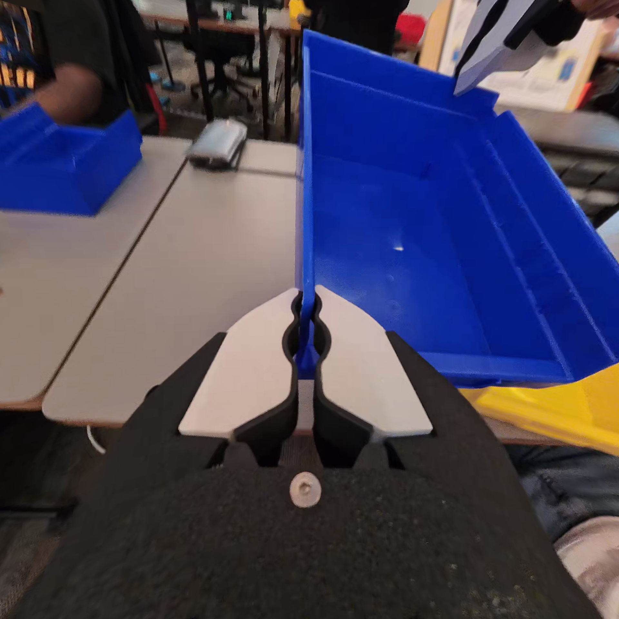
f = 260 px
Operator: Compute the depth of the grey table at <184, 267> in camera coordinates. Answer in millimeters.
Robot: ~449 millimetres
Operator: Assess if the blue plastic drawer bin at <418, 240> is at a larger distance from the camera than the point at <210, 66>. Return a boolean.
Robot: false
Operator: What is the distance between the camera and the point at <373, 70> (millimeters)?
Robot: ~255 millimetres
